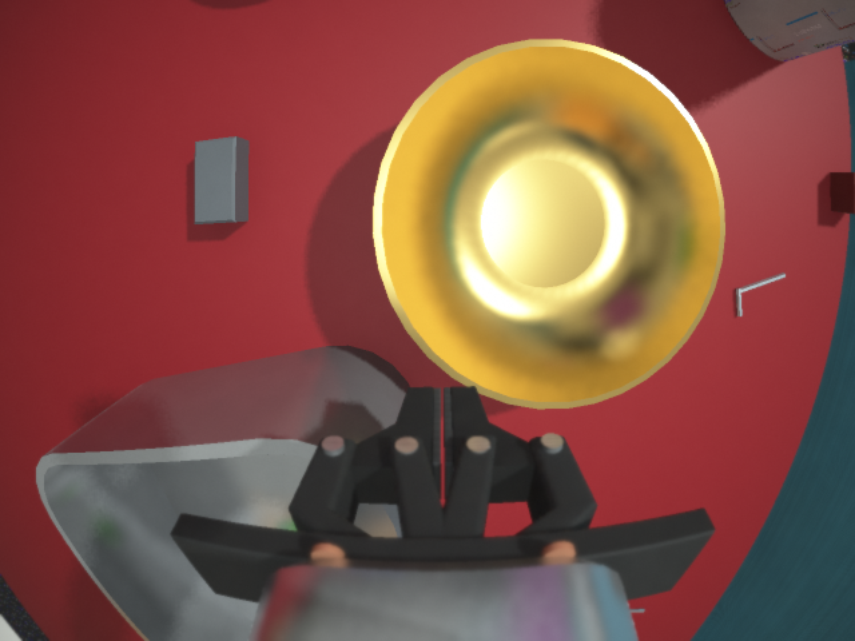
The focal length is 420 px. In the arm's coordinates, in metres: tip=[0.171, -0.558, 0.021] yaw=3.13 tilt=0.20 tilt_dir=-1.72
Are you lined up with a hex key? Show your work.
Hex key: pixel (754, 286)
Going straight down, the gripper lands at: (437, 342)
Gap right in the image ≈ 0.181 m
Gap up in the image ≈ 0.017 m
Image right, in the arm's axes = (cos(yaw), sin(yaw)) = (cos(3.13), sin(3.13)) = (-1.000, 0.012)
Image up, in the arm's axes = (-sin(yaw), cos(yaw)) = (-0.012, -1.000)
Move = gap right × image right + gap up × image up = 0.181 × (-1.000, 0.012) + 0.017 × (-0.012, -1.000) = (-0.181, -0.015) m
New position = tip + move = (0.171, -0.558) + (-0.181, -0.015) = (-0.010, -0.573) m
Distance to move = √((-0.181)² + (-0.015)²) = 0.182 m
Lined up (within 0.02 m)? 0.182 ≥ 0.02, so no
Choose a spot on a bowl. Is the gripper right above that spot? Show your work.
Bowl: pixel (548, 223)
Going straight down, the gripper lands at: (437, 342)
Gap right in the image ≈ 0.050 m
Gap up in the image ≈ 0.045 m
Image right, in the arm's axes = (cos(yaw), sin(yaw)) = (cos(3.13), sin(3.13)) = (-1.000, 0.012)
Image up, in the arm's axes = (-sin(yaw), cos(yaw)) = (-0.012, -1.000)
Move = gap right × image right + gap up × image up = 0.050 × (-1.000, 0.012) + 0.045 × (-0.012, -1.000) = (-0.051, -0.044) m
New position = tip + move = (0.171, -0.558) + (-0.051, -0.044) = (0.120, -0.602) m
Distance to move = √((-0.051)² + (-0.044)²) = 0.067 m
Lined up (within 0.02 m)? 0.067 ≥ 0.02, so no
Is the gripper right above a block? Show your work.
Block: pixel (221, 180)
Going straight down, the gripper lands at: (437, 342)
Gap right in the image ≈ -0.093 m
Gap up in the image ≈ 0.069 m
Image right, in the arm's axes = (cos(yaw), sin(yaw)) = (cos(3.13), sin(3.13)) = (-1.000, 0.012)
Image up, in the arm's axes = (-sin(yaw), cos(yaw)) = (-0.012, -1.000)
Move = gap right × image right + gap up × image up = -0.093 × (-1.000, 0.012) + 0.069 × (-0.012, -1.000) = (0.092, -0.070) m
New position = tip + move = (0.171, -0.558) + (0.092, -0.070) = (0.263, -0.628) m
Distance to move = √(0.092² + (-0.070)²) = 0.116 m
Lined up (within 0.02 m)? 0.116 ≥ 0.02, so no
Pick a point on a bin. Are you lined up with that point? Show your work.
Bin: pixel (250, 489)
Going straight down, the gripper lands at: (437, 342)
Gap right in the image ≈ -0.110 m
Gap up in the image ≈ -0.100 m
Image right, in the arm's axes = (cos(yaw), sin(yaw)) = (cos(3.13), sin(3.13)) = (-1.000, 0.012)
Image up, in the arm's axes = (-sin(yaw), cos(yaw)) = (-0.012, -1.000)
Move = gap right × image right + gap up × image up = -0.110 × (-1.000, 0.012) + (-0.100) × (-0.012, -1.000) = (0.111, 0.099) m
New position = tip + move = (0.171, -0.558) + (0.111, 0.099) = (0.282, -0.459) m
Distance to move = √(0.111² + 0.099²) = 0.149 m
Lined up (within 0.02 m)? 0.149 ≥ 0.02, so no
